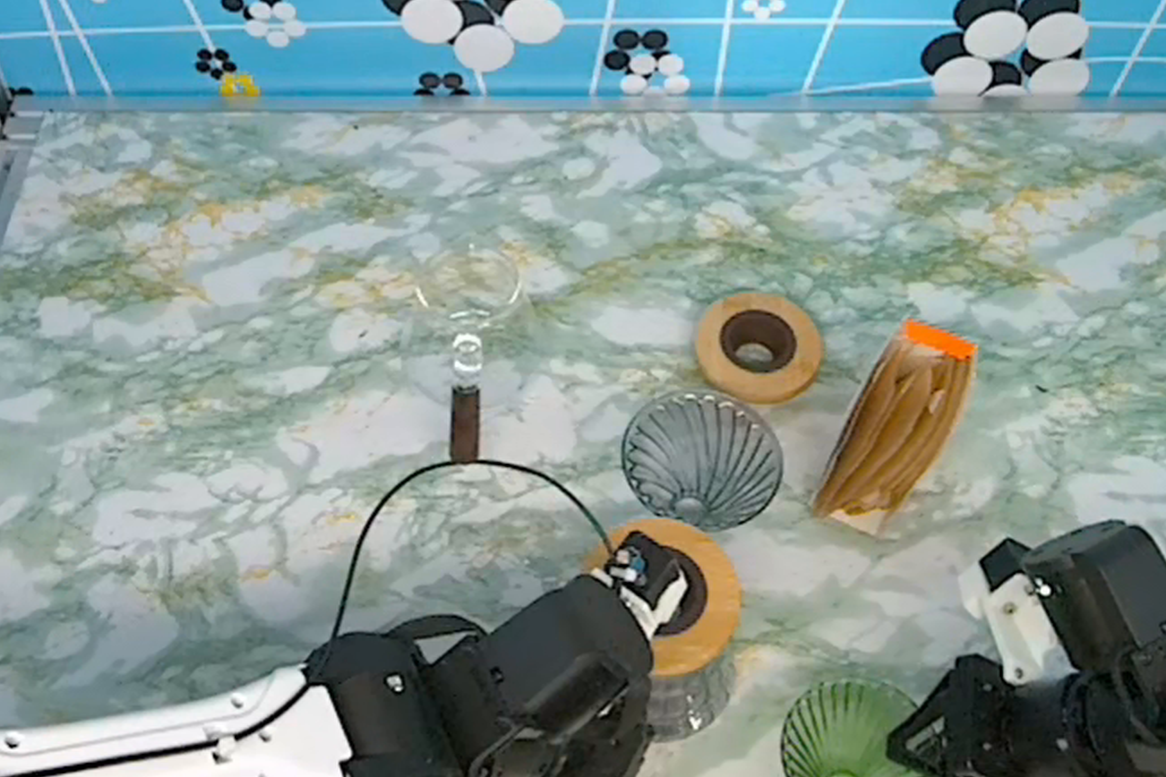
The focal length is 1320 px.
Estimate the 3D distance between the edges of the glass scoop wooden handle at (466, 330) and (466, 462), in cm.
10.0
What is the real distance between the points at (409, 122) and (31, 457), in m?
0.441
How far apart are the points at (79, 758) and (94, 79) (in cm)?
87.5
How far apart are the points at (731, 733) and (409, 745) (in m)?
0.361
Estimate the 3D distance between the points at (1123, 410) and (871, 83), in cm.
39.5
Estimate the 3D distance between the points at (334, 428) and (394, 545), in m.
0.112
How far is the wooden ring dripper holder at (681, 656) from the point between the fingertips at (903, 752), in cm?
15.2
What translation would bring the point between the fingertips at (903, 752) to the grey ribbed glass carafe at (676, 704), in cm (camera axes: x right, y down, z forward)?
-13.6, -1.8, 3.1
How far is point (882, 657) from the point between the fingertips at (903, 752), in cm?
10.2
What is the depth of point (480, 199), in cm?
116.4
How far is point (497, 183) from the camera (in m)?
1.172
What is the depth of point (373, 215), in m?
1.151
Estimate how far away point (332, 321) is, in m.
1.082
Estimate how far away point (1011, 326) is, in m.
1.074
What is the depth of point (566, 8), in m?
1.189
